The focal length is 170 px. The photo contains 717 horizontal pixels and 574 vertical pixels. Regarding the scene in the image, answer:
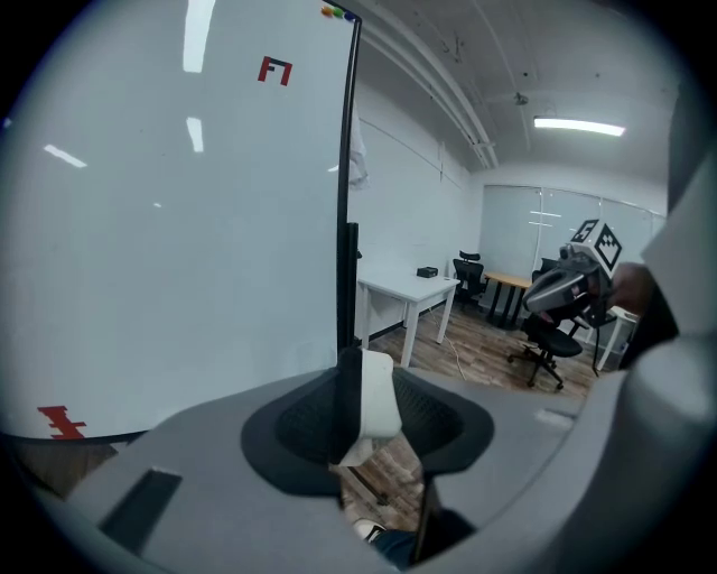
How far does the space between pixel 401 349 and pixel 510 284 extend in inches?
75.22

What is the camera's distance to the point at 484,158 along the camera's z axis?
7.315 ft

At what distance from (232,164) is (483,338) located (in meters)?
2.693

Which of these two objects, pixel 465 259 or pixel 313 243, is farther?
pixel 465 259

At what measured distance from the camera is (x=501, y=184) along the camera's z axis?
2406mm

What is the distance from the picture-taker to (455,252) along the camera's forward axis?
2.842m

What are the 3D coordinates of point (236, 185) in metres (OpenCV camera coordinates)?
(-0.160, -0.131, 0.171)

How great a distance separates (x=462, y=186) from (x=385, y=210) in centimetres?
222.6

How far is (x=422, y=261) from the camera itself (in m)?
2.211

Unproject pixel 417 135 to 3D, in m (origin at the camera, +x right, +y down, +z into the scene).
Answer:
(0.692, -1.851, 1.598)

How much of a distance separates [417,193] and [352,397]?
2.200m

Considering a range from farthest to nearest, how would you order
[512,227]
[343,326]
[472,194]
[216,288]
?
[472,194]
[512,227]
[343,326]
[216,288]

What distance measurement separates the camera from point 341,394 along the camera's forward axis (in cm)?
9.6

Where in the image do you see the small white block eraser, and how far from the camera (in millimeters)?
[375, 398], 98 millimeters

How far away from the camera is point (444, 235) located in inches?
96.54

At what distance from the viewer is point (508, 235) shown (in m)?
2.545

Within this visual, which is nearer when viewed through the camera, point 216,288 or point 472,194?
point 216,288

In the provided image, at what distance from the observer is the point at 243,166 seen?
0.167m
